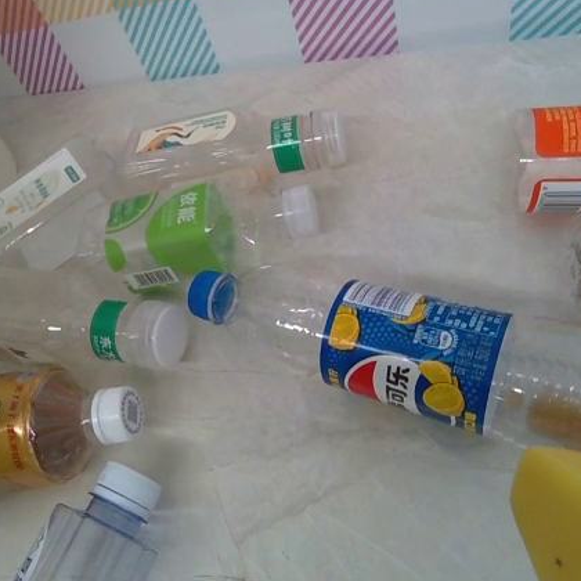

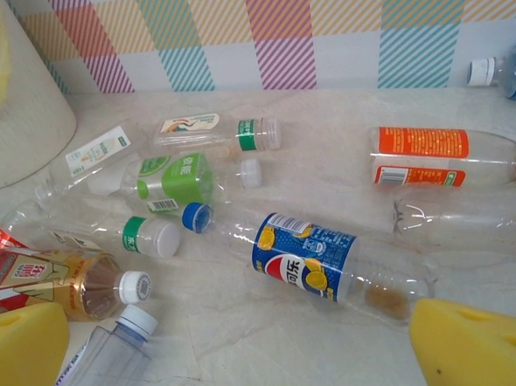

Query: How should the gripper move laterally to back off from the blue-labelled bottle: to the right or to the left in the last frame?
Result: left
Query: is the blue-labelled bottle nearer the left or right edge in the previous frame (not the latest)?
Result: right
